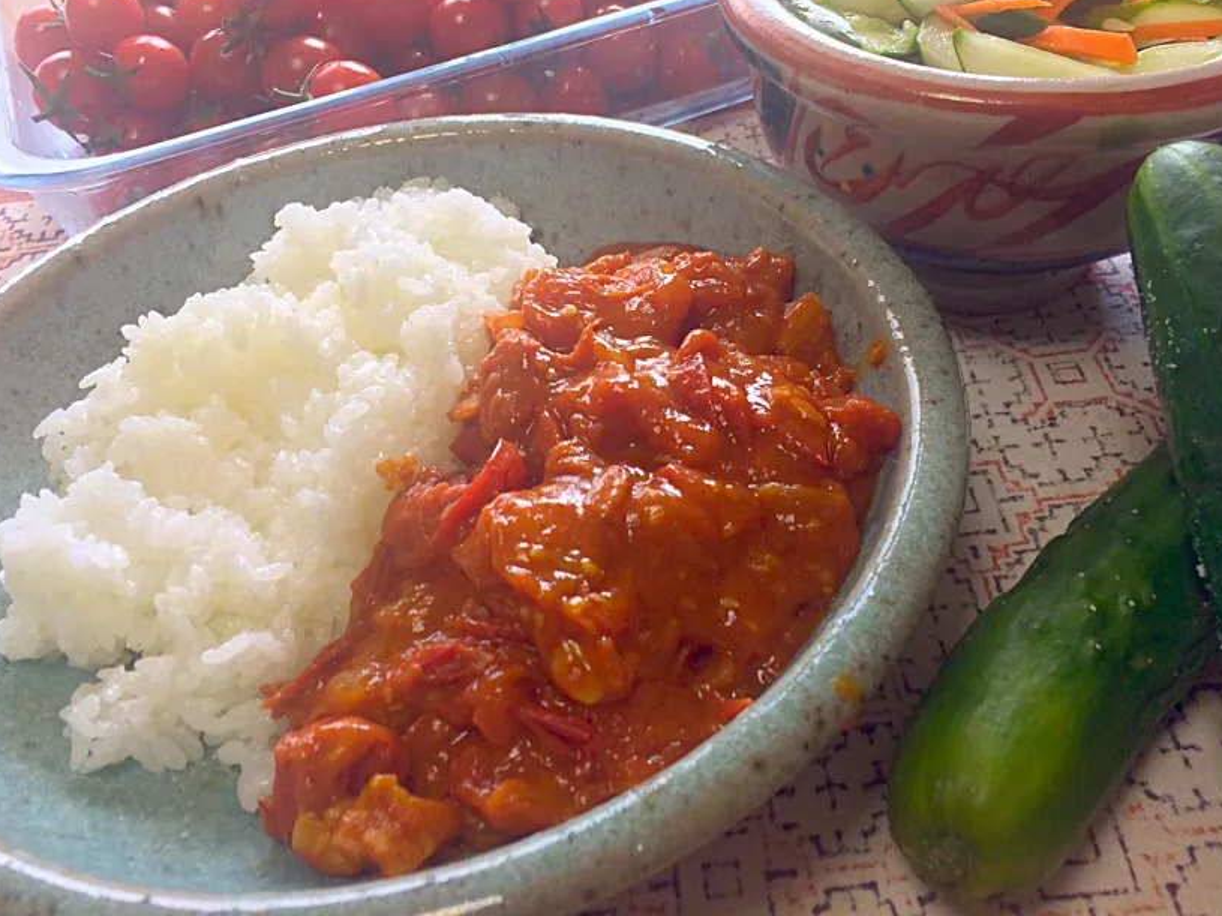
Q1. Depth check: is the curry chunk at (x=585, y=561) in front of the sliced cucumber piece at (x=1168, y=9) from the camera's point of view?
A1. yes

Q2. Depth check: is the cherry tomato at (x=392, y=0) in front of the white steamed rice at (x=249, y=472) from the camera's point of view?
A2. no

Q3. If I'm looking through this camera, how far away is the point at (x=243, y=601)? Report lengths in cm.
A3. 29.3 centimeters

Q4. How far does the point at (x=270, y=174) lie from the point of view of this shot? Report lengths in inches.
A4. 14.2 inches

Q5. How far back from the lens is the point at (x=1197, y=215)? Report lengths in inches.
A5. 10.7 inches

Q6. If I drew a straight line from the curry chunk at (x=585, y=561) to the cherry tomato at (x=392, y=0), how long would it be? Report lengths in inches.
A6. 9.2 inches

